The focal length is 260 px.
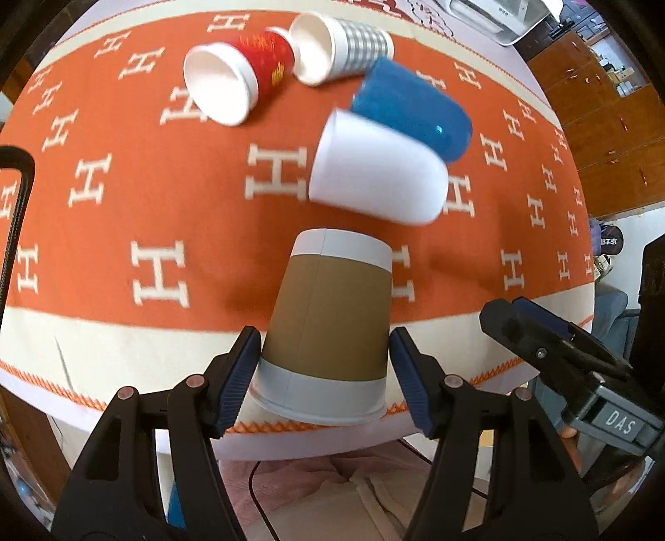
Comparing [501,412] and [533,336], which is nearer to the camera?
[501,412]

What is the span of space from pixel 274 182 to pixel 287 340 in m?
0.125

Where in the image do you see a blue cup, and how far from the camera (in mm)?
(411, 108), 164 mm

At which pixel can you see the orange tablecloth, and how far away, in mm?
(166, 199), 162 mm

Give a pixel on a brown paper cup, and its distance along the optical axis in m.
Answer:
(332, 320), 0.103 m

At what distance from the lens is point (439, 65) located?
10.23 inches

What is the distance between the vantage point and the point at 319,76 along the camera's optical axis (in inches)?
7.07

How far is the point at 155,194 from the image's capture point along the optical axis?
16.0cm

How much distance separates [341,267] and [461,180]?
20.4 cm

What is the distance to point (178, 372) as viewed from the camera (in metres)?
0.152

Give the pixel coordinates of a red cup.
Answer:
(236, 79)

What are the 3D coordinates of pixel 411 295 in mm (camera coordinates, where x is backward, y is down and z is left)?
(-203, 28, -70)

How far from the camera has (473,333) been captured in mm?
218

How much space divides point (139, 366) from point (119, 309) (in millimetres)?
45

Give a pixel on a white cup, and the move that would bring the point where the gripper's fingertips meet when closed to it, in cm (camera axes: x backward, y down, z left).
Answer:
(378,175), offset (-1.9, -8.8, -3.2)

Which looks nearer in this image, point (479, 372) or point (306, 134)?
point (306, 134)

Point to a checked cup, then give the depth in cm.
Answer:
[341, 45], 15.0 cm

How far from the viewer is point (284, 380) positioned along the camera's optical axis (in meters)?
0.097

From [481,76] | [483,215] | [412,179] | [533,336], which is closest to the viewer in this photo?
[533,336]

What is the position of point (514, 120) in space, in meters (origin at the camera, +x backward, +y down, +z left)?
(-0.293, -0.237, -0.316)

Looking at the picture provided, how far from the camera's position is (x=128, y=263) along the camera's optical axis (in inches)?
5.91

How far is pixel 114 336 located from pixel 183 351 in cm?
6.2

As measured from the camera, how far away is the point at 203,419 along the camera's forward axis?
61mm
